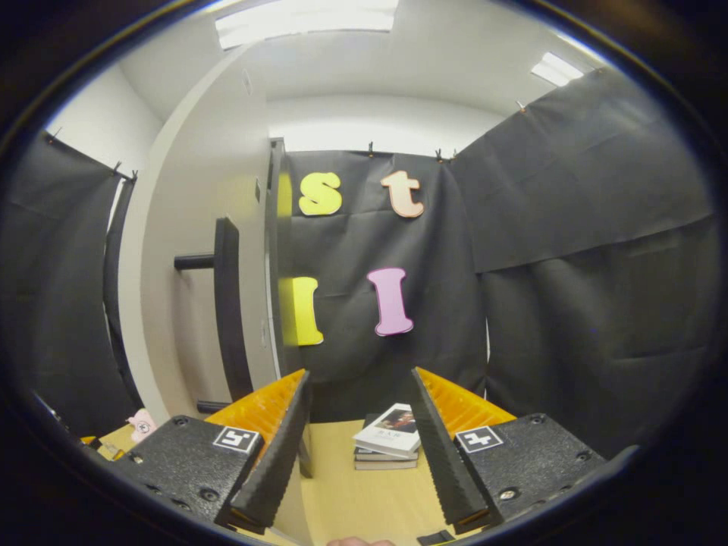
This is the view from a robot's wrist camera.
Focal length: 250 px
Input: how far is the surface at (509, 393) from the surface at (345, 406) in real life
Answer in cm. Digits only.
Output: 65.0
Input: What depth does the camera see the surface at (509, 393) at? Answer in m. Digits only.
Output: 0.713
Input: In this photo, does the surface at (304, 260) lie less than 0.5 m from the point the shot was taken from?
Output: nope
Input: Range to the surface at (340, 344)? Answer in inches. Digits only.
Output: 32.3
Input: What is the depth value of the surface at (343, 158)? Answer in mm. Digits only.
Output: 910
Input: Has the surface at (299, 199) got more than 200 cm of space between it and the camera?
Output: nope
